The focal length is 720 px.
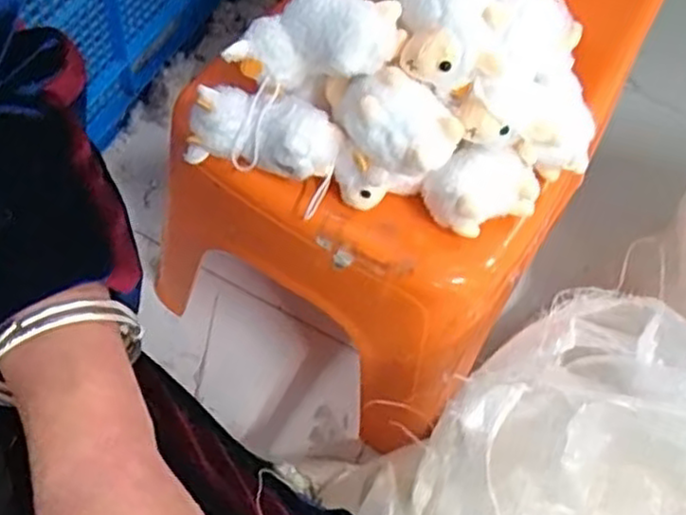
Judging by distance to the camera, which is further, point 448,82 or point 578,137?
point 578,137

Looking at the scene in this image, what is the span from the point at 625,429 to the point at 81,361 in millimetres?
455

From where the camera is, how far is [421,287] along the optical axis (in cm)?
57.0

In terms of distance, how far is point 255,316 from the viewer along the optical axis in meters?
0.88

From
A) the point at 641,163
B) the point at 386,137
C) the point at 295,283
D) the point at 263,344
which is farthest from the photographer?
the point at 641,163

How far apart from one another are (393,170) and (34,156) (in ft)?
0.96

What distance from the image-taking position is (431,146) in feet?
1.67

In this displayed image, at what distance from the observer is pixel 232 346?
0.86m

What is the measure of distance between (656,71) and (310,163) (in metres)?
0.91

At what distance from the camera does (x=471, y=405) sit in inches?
22.12

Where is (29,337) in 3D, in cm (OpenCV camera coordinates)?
(-12.2, 3.1, 27.0)

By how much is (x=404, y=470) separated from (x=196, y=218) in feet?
0.94

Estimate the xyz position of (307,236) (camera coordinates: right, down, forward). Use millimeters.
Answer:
(-30, -17, 582)

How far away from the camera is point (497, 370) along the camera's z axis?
54.9 cm

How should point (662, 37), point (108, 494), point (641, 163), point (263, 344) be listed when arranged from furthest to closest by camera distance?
point (662, 37), point (641, 163), point (263, 344), point (108, 494)

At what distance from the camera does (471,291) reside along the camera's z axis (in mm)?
576

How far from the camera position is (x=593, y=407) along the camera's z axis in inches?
22.70

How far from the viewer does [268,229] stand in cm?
60.3

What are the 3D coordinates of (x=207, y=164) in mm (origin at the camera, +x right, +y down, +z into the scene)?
(-114, -79, 592)

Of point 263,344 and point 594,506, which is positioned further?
point 263,344

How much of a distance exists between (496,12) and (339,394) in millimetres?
483

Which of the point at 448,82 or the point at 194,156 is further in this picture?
the point at 194,156

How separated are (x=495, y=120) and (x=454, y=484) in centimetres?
27.9
